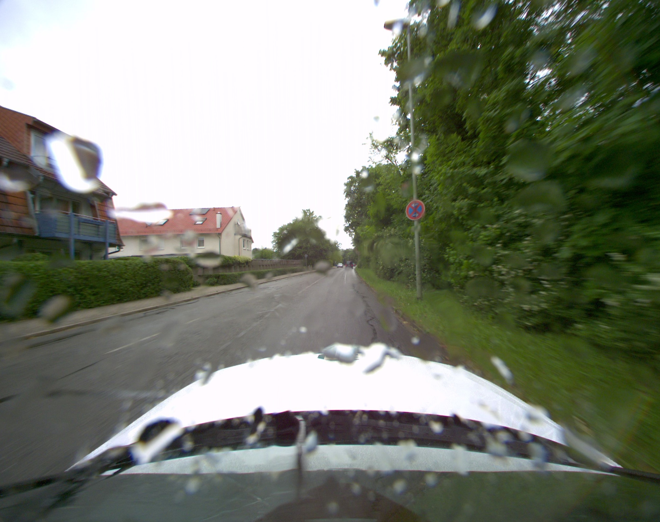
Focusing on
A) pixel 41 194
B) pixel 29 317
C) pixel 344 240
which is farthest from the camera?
pixel 344 240

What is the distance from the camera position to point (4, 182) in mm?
10374

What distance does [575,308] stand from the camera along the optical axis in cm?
347

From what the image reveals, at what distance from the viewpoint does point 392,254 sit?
1159cm

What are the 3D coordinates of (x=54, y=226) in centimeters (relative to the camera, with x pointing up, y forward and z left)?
(146, 1106, 1254)

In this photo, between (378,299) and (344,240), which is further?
(344,240)

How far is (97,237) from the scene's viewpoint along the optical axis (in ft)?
42.4

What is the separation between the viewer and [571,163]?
2.91 metres

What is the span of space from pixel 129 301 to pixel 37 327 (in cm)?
439

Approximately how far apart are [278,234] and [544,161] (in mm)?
58795

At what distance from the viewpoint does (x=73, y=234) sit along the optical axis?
11602 mm

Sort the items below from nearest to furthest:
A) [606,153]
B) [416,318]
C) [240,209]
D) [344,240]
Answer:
[606,153]
[416,318]
[240,209]
[344,240]

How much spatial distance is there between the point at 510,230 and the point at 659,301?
270 centimetres

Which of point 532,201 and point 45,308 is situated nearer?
point 532,201

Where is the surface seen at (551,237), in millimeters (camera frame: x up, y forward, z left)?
(336, 3739, -3282)

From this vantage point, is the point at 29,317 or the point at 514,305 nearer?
the point at 514,305

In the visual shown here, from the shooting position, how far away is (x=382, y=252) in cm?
1441

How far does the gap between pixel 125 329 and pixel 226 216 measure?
30195 millimetres

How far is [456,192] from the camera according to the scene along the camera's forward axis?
20.8 feet

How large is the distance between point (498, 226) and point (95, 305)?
13532mm

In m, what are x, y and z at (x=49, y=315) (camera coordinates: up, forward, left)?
(-1.81, 8.13, 9.37)

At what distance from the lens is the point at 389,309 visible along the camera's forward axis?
758 centimetres

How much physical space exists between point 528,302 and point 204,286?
61.4ft
